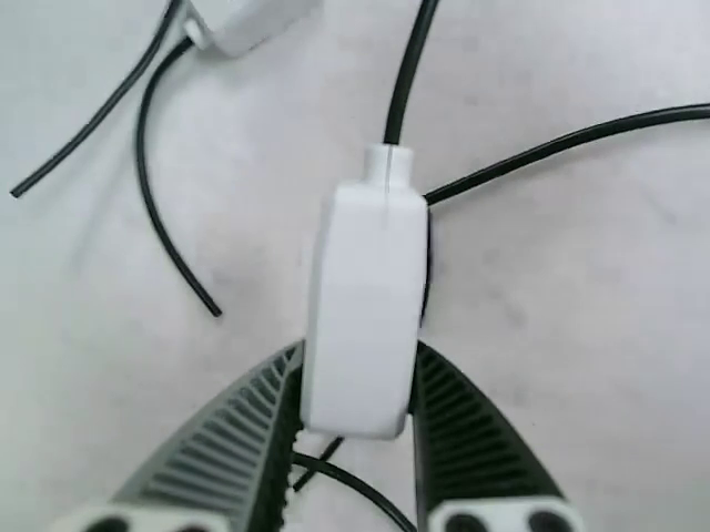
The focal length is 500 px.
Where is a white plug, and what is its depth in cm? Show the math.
Position in the image: (368, 279)
Opposite edges: (351, 436), (383, 145)
Span in pixels = sqrt((383 - 351)^2 + (436 - 145)^2) = 293 px
Actual span: about 6.3 cm
Distance = focal length * actual span / span in pixels = 500 * 6.3 / 293 = 10.8 cm
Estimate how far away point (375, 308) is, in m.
0.104
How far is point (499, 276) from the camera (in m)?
0.188
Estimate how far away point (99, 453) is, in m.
0.216
